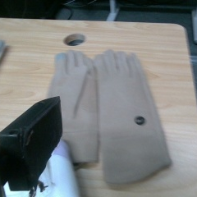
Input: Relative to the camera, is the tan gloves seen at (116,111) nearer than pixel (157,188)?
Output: No
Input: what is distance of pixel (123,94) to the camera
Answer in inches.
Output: That's 10.9in.
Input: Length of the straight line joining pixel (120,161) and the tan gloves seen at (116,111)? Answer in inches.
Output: approx 2.9in
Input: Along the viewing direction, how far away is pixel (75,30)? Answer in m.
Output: Roughly 0.442m from the viewpoint.
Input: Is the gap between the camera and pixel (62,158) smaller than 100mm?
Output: No
